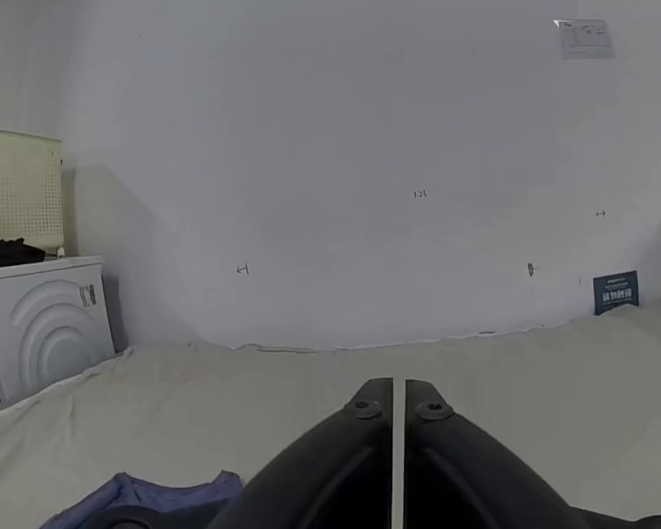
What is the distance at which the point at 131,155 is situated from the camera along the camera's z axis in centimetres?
145.1

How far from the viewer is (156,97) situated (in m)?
1.397

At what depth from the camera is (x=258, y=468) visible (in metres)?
0.569

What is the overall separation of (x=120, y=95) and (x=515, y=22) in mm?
1624

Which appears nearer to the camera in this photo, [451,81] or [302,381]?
[302,381]

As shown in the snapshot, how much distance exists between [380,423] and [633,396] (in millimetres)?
702

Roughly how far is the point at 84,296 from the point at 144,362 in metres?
0.419

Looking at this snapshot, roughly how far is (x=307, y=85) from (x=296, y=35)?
0.210 m

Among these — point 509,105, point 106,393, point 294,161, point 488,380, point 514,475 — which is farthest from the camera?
point 294,161

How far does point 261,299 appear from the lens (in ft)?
4.450

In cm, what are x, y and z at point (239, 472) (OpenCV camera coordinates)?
(-15.3, 32.9, 55.8)

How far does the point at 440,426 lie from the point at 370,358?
0.996 metres

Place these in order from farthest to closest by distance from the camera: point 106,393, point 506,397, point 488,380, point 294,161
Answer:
point 294,161, point 106,393, point 488,380, point 506,397

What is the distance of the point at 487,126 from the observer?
1.112 metres

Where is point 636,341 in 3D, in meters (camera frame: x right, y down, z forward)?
(0.716, 0.216, 0.724)

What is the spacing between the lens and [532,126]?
1.074 meters

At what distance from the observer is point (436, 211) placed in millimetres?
1182

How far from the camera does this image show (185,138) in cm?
137.5

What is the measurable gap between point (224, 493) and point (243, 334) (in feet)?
2.980

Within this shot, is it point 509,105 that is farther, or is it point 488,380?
point 509,105

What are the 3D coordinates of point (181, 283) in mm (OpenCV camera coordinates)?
(-570, 85, 1436)

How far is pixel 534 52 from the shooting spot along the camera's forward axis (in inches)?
40.85

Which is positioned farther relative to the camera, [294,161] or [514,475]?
[294,161]
